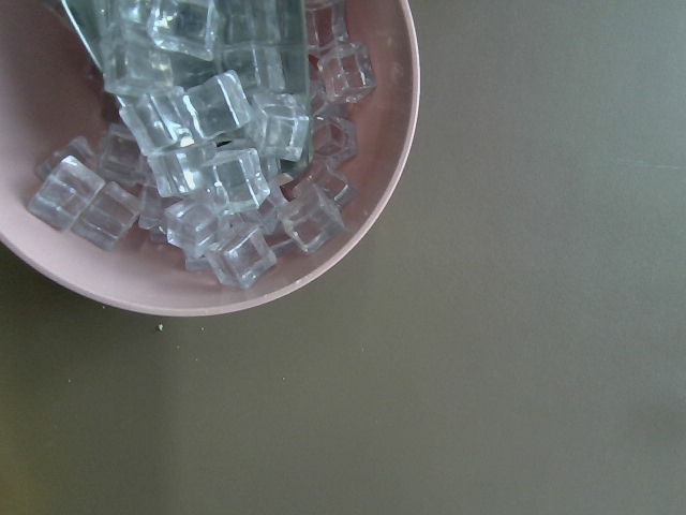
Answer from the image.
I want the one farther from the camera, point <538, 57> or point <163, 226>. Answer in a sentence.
Of point <538, 57> and point <163, 226>, the more distant from the viewpoint is point <538, 57>.

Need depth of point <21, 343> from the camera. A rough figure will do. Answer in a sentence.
The depth at point <21, 343> is 30 centimetres.

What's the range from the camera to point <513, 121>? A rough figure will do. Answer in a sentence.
Point <513, 121> appears at a camera distance of 32 centimetres.

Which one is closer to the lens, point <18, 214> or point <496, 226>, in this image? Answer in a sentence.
From the camera's viewpoint, the closer of point <18, 214> and point <496, 226> is point <18, 214>.

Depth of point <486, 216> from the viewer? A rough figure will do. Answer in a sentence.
Point <486, 216> has a depth from the camera of 32 centimetres.

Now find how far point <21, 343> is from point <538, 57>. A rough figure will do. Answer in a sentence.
The estimated distance from point <21, 343> to point <538, 57> is 37 centimetres.

